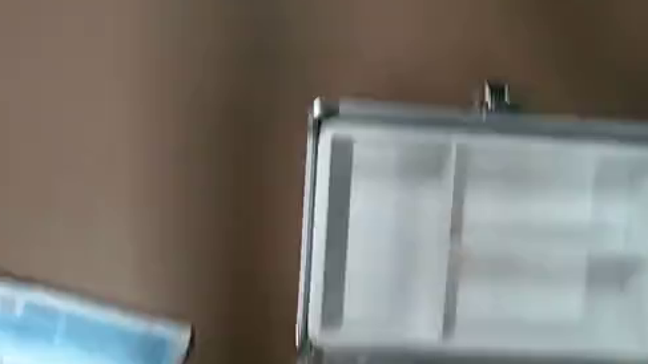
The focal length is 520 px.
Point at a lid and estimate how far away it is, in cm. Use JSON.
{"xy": [477, 235], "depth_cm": 35.2}
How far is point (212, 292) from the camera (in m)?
0.452
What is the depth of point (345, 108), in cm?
32.3
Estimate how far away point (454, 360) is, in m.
0.348
